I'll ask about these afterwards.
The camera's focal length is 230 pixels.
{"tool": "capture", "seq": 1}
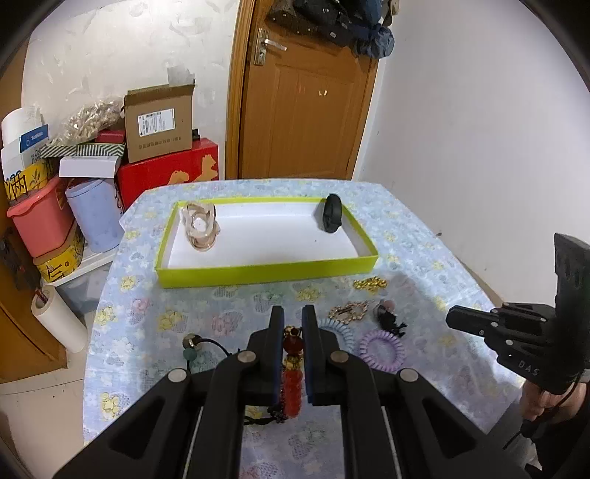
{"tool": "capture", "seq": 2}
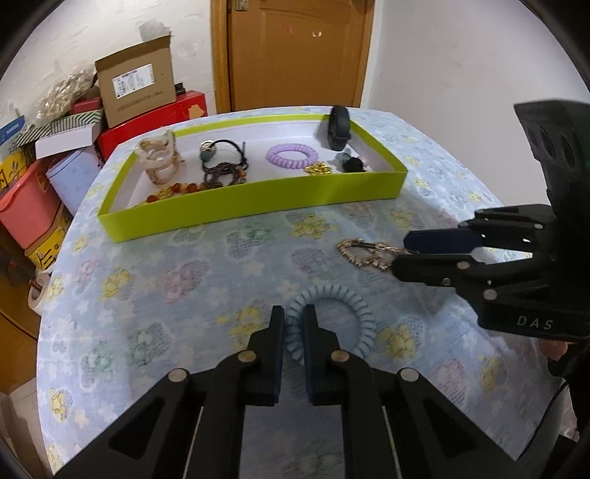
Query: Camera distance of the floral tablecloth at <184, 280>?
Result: 14.0 cm.
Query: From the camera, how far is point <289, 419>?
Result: 9.2 cm.
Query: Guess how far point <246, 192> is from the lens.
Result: 15.9 cm.
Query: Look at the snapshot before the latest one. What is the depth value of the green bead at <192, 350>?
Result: 18.1 cm.
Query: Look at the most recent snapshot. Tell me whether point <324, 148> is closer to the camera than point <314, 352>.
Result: No.
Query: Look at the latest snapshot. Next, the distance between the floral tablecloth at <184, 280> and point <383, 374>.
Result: 13.0 cm.
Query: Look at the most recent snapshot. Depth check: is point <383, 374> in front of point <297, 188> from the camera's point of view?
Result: Yes.
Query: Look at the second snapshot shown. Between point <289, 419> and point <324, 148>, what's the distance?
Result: 27.2 cm.
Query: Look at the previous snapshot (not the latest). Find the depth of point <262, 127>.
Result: 93.1 cm.
